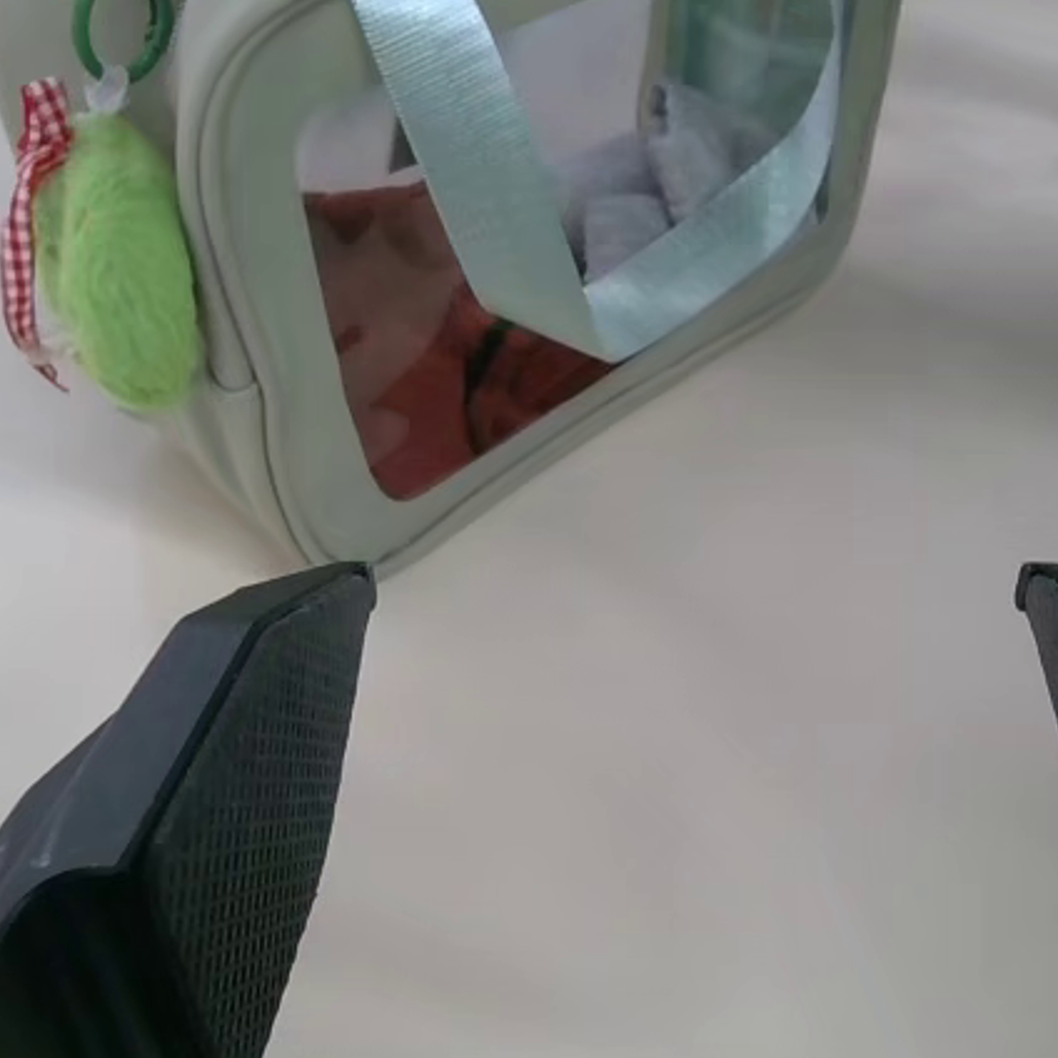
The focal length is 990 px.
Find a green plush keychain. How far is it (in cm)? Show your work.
Pixel: (96, 218)
Edge pixels: (15, 196), (174, 181)
Apparent size = sqrt((174 - 15)^2 + (196 - 181)^2) = 160 px
Actual size ≈ 2.9 cm
Distance = focal length * actual size / apparent size = 990 * 2.9 / 160 = 17.9 cm
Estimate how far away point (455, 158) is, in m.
0.191
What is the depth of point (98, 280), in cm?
16.8
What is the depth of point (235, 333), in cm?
19.1
